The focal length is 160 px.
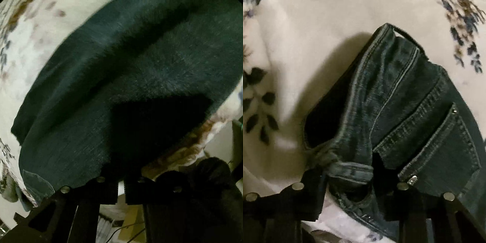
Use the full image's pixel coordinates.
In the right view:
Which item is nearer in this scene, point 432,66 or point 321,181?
point 321,181

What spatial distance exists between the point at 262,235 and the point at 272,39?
0.185 metres

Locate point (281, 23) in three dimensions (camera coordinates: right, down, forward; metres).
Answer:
(-0.096, -0.116, 0.138)

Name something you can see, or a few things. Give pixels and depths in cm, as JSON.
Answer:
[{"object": "floral blanket", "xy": [321, 5], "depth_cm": 14.8}]

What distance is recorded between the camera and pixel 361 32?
16.4cm

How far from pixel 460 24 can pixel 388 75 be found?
22.1 centimetres

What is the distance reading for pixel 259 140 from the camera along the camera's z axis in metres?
0.139

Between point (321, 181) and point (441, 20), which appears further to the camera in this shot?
point (441, 20)

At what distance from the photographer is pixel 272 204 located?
58 millimetres

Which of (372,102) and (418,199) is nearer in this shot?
(418,199)

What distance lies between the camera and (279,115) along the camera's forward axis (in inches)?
5.84

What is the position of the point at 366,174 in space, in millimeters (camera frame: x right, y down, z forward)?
(2, 35, 99)

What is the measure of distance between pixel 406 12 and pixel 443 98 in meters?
0.131

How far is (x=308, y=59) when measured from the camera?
0.153m

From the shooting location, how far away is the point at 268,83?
14.3 cm

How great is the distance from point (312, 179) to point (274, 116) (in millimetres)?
100

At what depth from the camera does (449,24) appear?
0.193m

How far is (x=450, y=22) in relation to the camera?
194 mm
